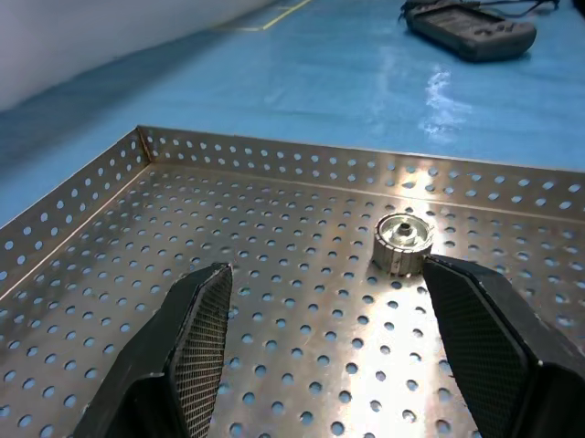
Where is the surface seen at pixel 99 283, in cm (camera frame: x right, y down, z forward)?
(-12.7, 4.1, 23.6)

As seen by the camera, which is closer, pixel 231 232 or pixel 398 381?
pixel 398 381

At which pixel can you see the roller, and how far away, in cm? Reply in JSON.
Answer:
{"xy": [402, 243], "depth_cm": 21.3}

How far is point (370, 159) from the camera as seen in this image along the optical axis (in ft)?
0.892

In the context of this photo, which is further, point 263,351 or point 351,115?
point 351,115

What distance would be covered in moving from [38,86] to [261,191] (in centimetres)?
43.0

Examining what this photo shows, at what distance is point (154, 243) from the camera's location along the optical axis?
26.1 centimetres

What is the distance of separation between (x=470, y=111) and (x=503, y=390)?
0.377 m

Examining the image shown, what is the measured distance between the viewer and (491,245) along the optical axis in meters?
0.238

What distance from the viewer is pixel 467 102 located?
0.396 metres

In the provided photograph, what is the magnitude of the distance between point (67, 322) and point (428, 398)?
205 mm

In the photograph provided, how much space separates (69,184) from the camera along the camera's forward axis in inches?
10.61

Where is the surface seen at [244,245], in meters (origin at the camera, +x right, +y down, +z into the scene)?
(-0.034, 0.017, 0.254)

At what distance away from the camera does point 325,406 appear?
0.169m

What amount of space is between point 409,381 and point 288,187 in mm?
175

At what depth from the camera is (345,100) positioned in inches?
16.43

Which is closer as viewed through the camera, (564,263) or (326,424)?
(326,424)

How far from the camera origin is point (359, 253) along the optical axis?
24.1 cm
